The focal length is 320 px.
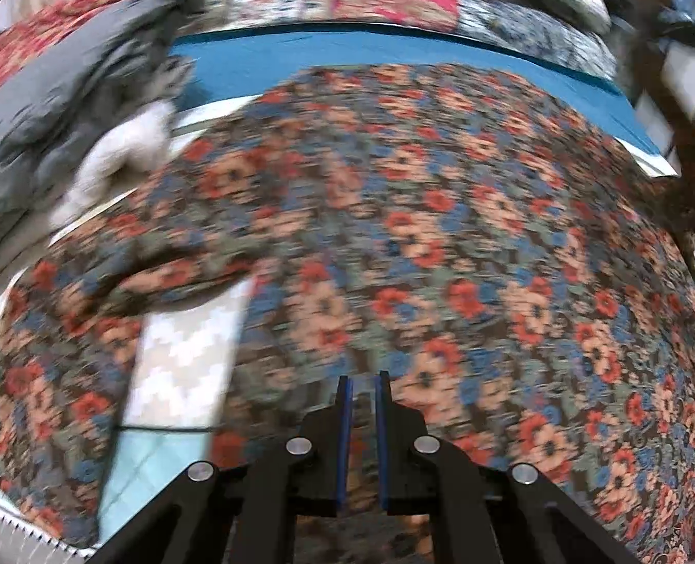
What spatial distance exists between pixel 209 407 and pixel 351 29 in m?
0.655

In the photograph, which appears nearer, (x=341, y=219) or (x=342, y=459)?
(x=342, y=459)

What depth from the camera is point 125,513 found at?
4.59 inches

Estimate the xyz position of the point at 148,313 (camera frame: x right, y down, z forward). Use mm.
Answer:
(-135, 19, 186)

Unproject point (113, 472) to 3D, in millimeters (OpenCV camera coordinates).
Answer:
(-147, 112, 130)

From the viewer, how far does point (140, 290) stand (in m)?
0.184

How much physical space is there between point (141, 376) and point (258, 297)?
0.094 meters

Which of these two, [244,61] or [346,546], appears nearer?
[346,546]

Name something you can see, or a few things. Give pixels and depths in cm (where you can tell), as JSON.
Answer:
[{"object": "bed", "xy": [413, 48], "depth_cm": 45.4}, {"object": "pale patterned sheet", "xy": [182, 363], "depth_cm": 17.1}, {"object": "dress", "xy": [465, 244], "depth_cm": 21.5}, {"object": "grey garment", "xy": [48, 126]}]

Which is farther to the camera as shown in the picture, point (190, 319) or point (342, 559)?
point (190, 319)

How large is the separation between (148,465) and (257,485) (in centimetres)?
13.9

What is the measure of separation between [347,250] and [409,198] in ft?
0.220

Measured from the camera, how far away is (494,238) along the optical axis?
219 mm

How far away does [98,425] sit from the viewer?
13.7cm

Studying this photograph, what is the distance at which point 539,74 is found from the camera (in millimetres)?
472

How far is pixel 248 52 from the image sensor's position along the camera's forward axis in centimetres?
42.3

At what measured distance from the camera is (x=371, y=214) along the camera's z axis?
0.725 feet

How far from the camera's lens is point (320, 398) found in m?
0.161
